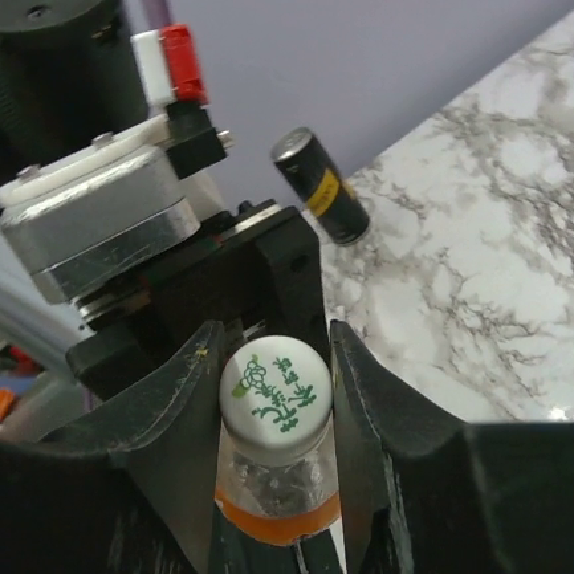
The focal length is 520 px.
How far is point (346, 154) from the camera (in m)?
0.769
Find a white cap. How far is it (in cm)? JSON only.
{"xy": [275, 382], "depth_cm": 12.2}
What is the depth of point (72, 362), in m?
0.160
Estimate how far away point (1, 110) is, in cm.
18.3
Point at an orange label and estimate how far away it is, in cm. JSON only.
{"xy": [325, 195], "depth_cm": 58.8}
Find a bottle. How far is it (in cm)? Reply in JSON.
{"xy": [292, 480], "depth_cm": 15.4}
